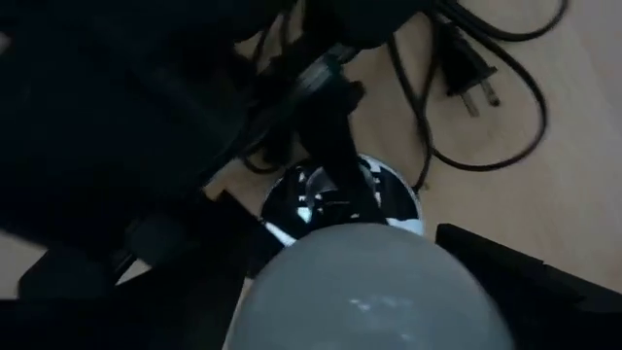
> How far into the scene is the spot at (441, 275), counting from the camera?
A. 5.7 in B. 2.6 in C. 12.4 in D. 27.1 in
B
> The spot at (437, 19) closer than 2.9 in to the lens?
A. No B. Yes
A
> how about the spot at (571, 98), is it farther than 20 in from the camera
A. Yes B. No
B
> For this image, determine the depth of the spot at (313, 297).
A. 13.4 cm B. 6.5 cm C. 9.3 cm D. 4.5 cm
B
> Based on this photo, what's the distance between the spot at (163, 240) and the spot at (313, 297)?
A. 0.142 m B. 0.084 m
B
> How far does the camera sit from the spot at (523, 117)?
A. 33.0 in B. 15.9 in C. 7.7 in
C
